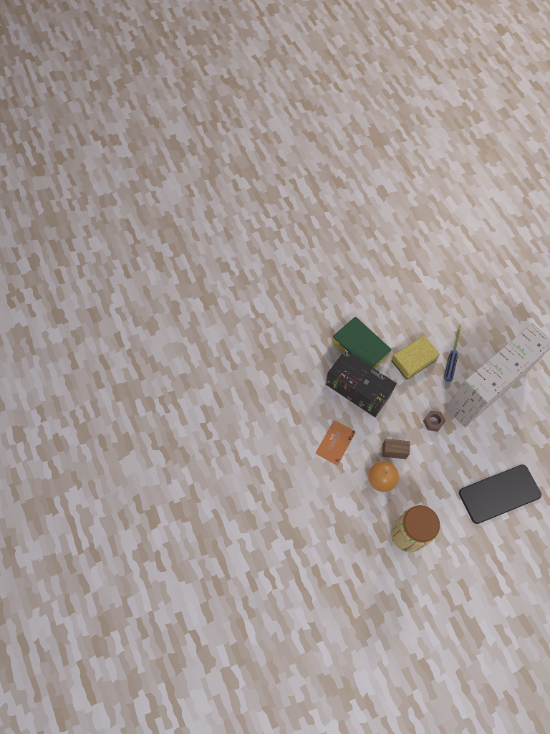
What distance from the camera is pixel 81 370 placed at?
1442 millimetres

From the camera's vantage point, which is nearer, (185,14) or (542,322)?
(542,322)

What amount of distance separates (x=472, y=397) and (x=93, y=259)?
0.93 m

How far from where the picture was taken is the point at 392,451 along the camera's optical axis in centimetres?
133.2

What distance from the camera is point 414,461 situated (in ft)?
4.48

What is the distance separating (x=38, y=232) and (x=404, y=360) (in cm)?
93.1

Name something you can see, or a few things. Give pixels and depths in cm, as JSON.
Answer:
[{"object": "phone", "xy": [500, 494], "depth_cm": 133.2}, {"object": "sponge", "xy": [415, 357], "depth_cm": 142.5}]

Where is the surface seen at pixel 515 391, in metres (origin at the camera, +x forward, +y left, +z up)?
(1.430, -0.531, -0.053)

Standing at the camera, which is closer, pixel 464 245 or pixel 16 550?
pixel 16 550

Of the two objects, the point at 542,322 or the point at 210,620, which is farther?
the point at 542,322

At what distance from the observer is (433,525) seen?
46.67 inches

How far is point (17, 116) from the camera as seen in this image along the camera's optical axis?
68.09 inches

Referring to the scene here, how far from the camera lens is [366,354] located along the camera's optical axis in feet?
4.67

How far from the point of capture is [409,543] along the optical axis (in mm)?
1211

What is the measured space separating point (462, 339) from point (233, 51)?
3.447 feet

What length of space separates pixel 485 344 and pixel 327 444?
0.44 m

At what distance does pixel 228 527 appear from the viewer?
1.31 metres

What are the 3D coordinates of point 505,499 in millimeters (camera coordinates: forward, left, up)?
(1327, -472, -272)
